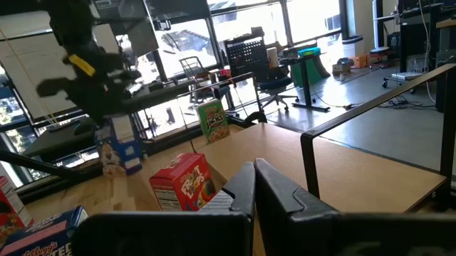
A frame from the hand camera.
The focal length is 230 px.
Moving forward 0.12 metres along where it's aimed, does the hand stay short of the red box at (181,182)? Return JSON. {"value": true}
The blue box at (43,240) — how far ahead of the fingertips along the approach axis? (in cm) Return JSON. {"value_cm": 7.6}
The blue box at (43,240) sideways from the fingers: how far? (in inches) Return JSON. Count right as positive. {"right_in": -7.7}
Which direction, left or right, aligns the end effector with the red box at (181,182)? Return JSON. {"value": "left"}
